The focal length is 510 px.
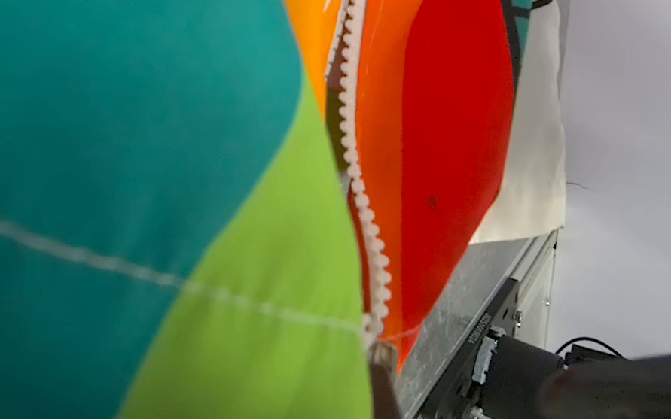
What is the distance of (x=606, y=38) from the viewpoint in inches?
22.41

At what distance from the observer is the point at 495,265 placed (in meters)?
0.464

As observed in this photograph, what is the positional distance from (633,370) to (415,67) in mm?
93

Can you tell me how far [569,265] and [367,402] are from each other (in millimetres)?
689

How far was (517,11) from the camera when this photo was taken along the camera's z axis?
15.8cm

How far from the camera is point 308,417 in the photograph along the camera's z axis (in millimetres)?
75

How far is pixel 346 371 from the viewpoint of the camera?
0.080 m

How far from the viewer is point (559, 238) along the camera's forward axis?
69.2 cm

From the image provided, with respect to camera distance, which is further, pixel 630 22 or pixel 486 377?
pixel 630 22

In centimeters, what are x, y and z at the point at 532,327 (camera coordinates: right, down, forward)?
(23.8, 12.8, 64.4)

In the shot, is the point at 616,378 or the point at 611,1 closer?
the point at 616,378

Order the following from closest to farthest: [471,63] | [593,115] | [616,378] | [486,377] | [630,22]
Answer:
[616,378], [471,63], [486,377], [630,22], [593,115]

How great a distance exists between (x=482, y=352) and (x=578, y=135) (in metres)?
0.329

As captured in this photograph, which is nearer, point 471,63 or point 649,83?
point 471,63

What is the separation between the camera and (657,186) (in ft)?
1.988

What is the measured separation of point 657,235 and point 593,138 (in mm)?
131

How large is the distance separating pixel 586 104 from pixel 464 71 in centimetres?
53.4

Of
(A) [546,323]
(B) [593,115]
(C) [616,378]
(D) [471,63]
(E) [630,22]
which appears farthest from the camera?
(A) [546,323]

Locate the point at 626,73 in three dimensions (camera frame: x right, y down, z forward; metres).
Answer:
(0.342, -0.150, 0.574)

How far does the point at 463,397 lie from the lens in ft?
1.397

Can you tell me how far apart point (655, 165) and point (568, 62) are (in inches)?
5.90

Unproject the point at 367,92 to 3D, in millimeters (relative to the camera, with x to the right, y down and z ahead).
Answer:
(9, -31, 137)

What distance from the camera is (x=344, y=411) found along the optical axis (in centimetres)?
7.9
